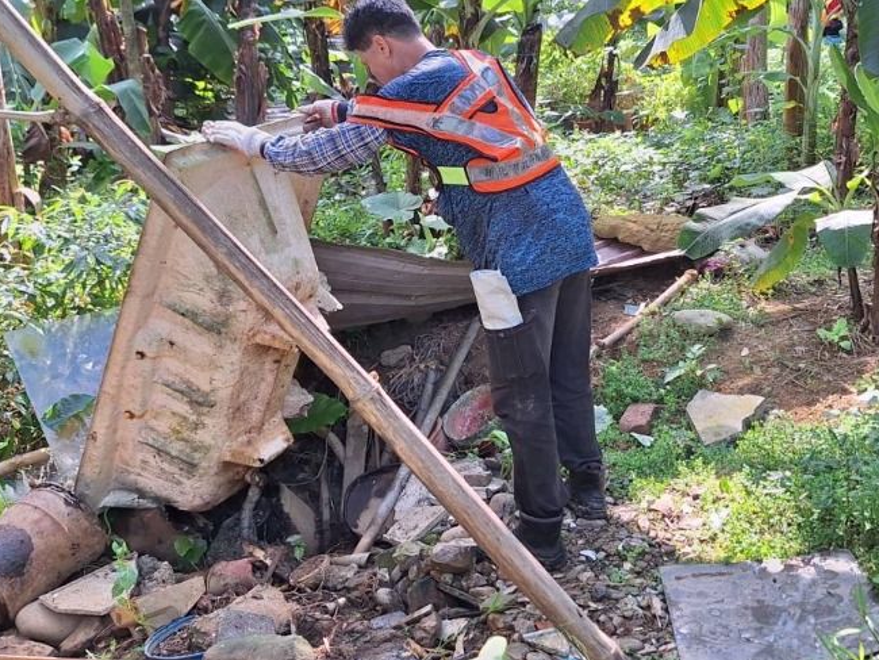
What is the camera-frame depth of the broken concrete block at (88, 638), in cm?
290.0
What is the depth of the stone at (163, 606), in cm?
296.7
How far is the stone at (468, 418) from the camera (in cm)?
407.0
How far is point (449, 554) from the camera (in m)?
3.041
